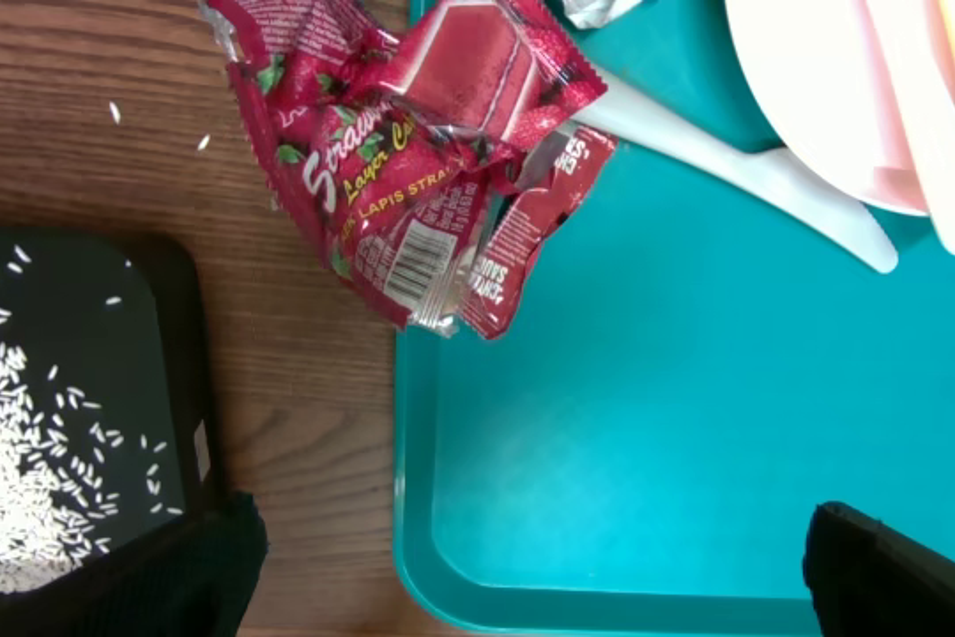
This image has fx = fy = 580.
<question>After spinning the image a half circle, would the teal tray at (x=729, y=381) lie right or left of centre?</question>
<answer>Left</answer>
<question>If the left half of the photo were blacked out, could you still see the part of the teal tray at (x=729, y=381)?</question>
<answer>Yes</answer>
